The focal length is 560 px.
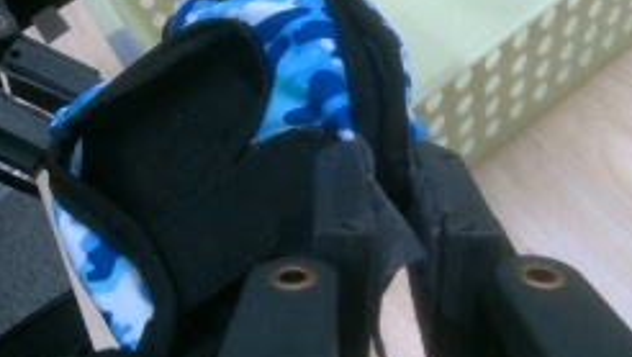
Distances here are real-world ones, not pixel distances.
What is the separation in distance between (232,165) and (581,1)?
7.21 inches

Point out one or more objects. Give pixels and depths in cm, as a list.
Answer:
- glove (211, 137): 10.5 cm

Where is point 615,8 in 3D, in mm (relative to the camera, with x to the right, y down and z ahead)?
(135, -76, 243)

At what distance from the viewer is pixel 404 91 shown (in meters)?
0.103

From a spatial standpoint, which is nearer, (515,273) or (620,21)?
(515,273)

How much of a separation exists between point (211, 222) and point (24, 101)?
0.112m

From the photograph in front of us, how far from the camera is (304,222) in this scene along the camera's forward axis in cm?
9.0

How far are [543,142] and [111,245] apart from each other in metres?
0.224

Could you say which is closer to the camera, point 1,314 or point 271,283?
point 271,283

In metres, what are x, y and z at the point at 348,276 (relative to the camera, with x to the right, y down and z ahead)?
(0.004, 0.013, 0.075)

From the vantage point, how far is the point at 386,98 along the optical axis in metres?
0.100

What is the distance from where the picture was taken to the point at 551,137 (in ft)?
0.875

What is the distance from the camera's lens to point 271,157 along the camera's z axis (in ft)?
0.317

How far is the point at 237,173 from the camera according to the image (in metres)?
0.097

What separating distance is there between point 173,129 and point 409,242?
53 mm

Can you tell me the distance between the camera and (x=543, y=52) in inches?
9.07

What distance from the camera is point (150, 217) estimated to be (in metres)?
0.100

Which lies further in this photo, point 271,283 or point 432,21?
point 432,21
